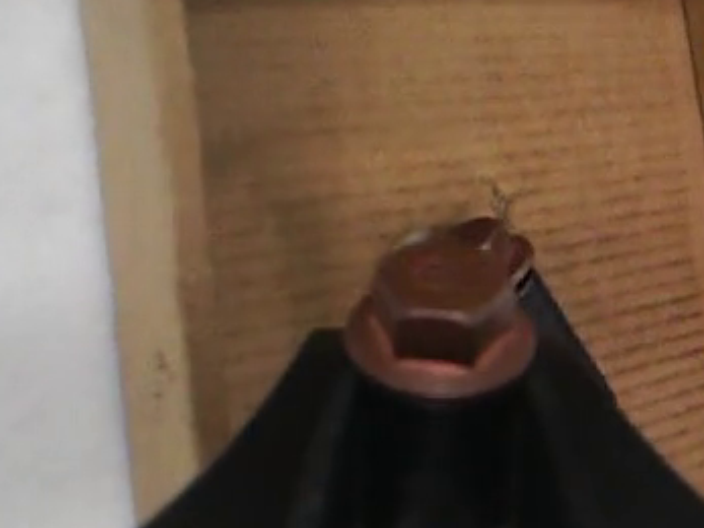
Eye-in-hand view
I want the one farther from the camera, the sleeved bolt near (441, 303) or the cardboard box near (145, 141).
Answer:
the cardboard box
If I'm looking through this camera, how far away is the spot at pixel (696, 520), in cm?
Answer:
7.9 cm
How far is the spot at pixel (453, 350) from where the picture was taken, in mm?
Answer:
101 mm
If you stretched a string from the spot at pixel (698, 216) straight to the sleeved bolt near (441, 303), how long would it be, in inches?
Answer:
6.2 in
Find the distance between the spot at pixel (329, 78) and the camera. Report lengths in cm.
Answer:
19.2 cm
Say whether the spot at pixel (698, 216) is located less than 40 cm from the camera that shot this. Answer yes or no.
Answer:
yes
